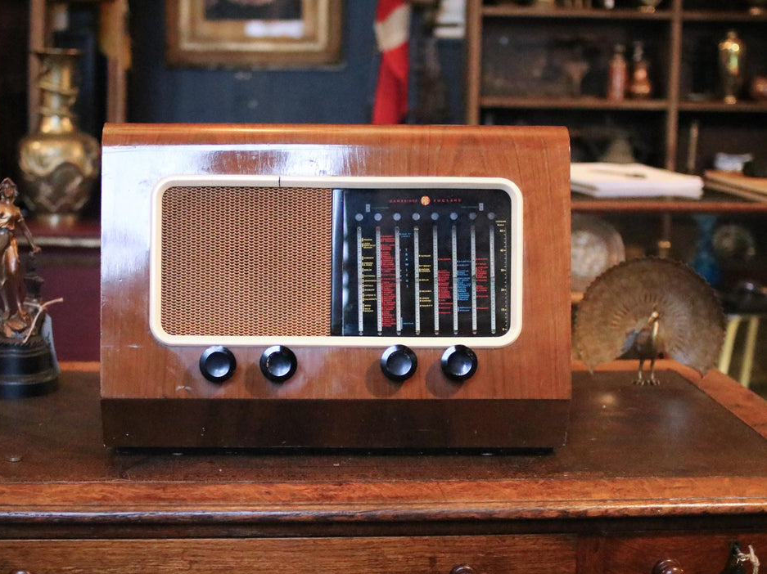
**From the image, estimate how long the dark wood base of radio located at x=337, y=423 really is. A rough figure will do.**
About 50 cm.

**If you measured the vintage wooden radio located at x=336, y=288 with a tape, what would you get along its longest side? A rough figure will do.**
About 51 cm, I think.

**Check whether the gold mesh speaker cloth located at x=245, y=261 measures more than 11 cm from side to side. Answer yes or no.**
Yes.

